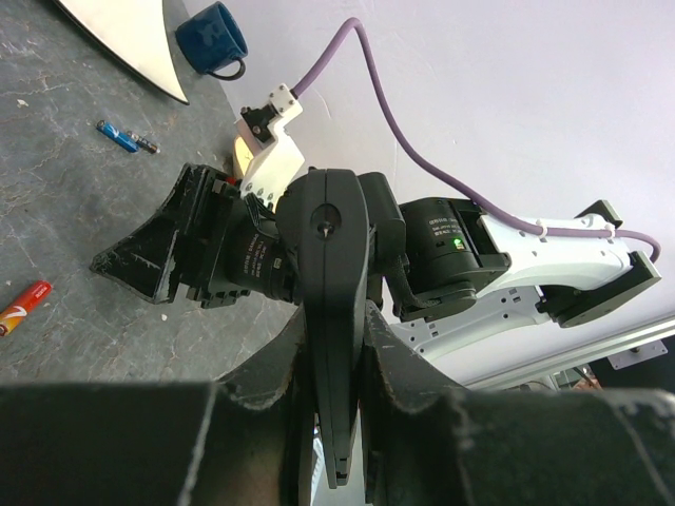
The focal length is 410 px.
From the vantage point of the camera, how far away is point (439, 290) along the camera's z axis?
0.28 m

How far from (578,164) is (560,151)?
0.144 feet

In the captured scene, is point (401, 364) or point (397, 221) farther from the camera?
point (397, 221)

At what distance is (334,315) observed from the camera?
8.2cm

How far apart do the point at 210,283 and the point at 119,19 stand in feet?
1.29

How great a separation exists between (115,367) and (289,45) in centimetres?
69.7

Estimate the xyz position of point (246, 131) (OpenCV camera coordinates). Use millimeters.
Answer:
(-73, -92, 308)

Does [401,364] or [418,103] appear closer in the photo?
[401,364]

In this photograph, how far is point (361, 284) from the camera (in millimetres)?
80

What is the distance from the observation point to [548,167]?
792 millimetres

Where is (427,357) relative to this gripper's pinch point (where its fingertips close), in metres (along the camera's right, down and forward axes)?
(0.106, 0.110, 0.364)

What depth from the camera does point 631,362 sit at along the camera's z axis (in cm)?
92.5

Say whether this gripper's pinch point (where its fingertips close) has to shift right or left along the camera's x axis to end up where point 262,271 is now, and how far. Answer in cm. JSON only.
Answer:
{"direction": "left", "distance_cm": 5.6}

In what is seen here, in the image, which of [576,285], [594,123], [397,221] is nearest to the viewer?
[397,221]

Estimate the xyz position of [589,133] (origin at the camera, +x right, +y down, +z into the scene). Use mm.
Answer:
(461, -227, 772)

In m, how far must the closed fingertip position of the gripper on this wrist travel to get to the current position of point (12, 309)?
0.21

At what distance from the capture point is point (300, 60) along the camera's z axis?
80.0 cm

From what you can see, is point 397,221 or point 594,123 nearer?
point 397,221

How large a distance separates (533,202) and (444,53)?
0.33 m

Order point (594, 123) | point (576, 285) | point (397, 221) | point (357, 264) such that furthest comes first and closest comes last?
point (594, 123) → point (576, 285) → point (397, 221) → point (357, 264)

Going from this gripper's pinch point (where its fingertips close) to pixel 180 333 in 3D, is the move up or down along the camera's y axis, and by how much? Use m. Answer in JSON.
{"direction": "down", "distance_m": 0.056}

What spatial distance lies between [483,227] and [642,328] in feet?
2.36

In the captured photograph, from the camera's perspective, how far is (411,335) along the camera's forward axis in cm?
51.2

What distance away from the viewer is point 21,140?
11.95 inches

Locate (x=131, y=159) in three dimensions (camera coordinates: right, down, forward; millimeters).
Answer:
(-219, -97, 423)

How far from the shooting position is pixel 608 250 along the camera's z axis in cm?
37.4

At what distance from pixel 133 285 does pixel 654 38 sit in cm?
92.0
